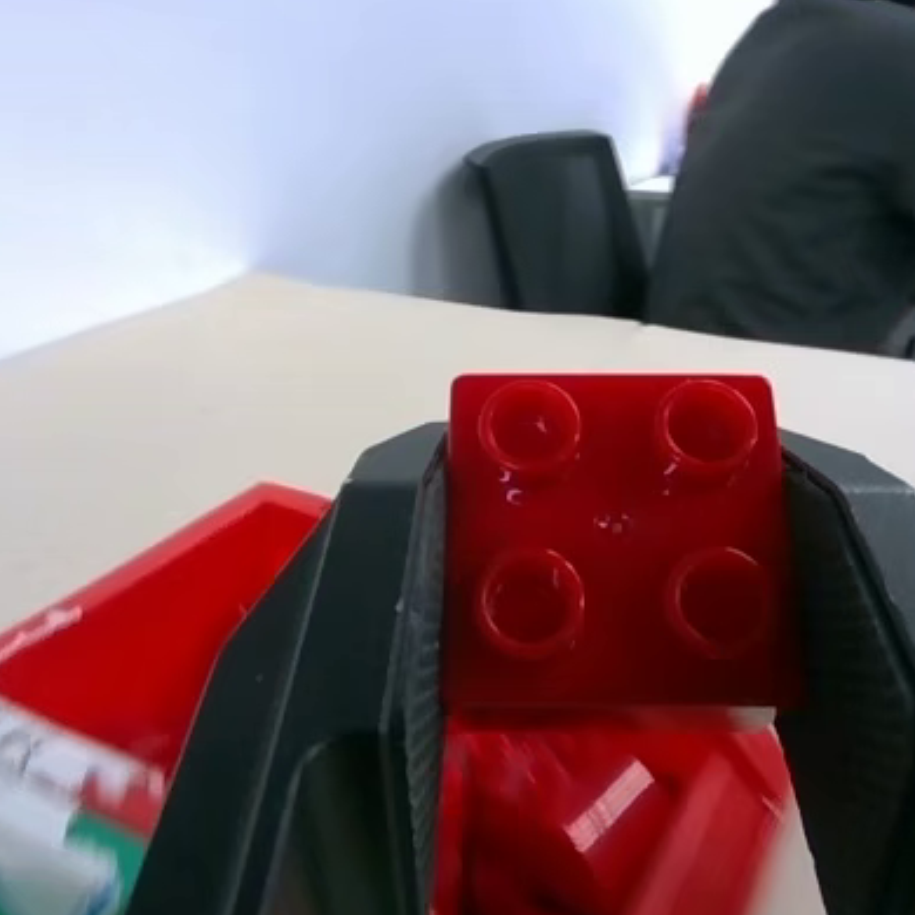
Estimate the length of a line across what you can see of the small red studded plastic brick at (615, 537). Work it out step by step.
Actual size ≈ 3.1 cm
Edges: (611, 375), (620, 710)
Apparent size = √((620 − 611)² + (710 − 375)²) = 335 px
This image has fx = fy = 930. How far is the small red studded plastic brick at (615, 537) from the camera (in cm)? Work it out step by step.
Distance = focal length × actual size ÷ apparent size = 930 × 3.1 ÷ 335 = 8.6 cm
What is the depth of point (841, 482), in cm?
7.9
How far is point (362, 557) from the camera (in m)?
0.07
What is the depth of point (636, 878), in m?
0.21
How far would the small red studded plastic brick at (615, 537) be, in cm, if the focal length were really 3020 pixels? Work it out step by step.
Distance = focal length × actual size ÷ apparent size = 3020 × 3.1 ÷ 335 = 27.9 cm
